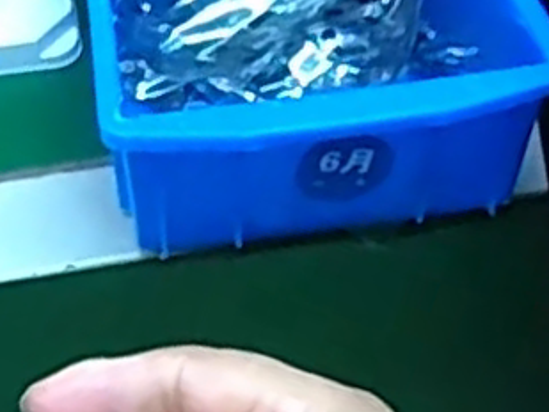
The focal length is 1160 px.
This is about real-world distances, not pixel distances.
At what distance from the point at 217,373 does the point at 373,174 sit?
0.363 feet

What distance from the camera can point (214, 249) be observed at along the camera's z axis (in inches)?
14.37

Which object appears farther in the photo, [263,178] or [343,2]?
[343,2]

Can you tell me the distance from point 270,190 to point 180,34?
0.076 m

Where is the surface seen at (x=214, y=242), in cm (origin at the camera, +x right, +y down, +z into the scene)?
(-1.9, 1.1, 35.9)

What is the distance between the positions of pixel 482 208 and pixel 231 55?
9.7 cm

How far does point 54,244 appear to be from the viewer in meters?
0.368

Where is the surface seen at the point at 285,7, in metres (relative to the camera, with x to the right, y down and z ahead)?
(0.004, -0.068, 0.400)

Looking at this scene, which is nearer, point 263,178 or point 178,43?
point 263,178

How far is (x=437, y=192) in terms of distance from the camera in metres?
0.362

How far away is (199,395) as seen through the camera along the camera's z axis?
26.1cm

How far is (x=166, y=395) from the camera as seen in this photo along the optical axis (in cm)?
26.7

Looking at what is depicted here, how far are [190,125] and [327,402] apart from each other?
0.328 feet

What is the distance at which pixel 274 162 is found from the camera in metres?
0.340

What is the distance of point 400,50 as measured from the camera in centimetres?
39.9

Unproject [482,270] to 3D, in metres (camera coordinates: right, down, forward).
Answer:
(0.066, 0.021, 0.377)

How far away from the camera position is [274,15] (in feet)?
1.310

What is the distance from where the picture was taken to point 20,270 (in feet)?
1.191

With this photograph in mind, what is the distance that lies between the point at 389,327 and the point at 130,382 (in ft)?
0.407

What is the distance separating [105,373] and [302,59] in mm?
159
